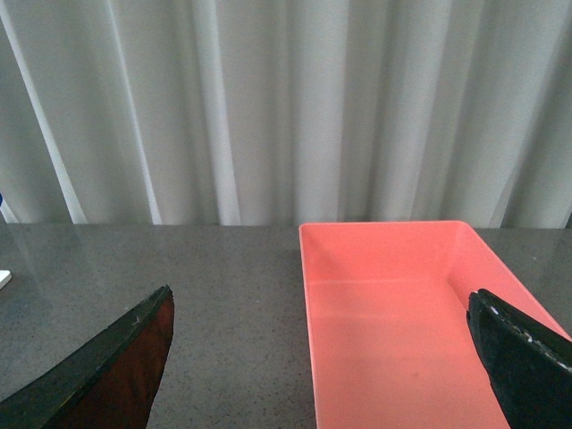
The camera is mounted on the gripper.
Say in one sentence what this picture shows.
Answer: An empty pinkish-red bin sits on a dark grey surface in front of a pale grey curtain, with dark gripper fingers at the lower left and right.
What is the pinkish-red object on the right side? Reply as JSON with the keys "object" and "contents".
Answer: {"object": "open bin", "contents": "empty"}
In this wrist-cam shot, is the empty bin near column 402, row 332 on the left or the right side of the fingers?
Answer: right
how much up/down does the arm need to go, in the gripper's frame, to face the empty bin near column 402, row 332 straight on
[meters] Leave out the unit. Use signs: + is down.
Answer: 0.295
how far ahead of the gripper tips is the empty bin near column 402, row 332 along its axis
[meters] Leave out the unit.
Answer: 0.255
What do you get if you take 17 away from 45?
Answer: 28
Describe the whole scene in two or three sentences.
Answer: A dark grey speckled surface stretches back to a pale grey curtain hanging in folds. An empty pinkish-red bin stands on the right, and the surface to its left is mostly bare, apart from a small white item partly in view at the left edge. Two dark gripper fingers reach in from the lower corners.
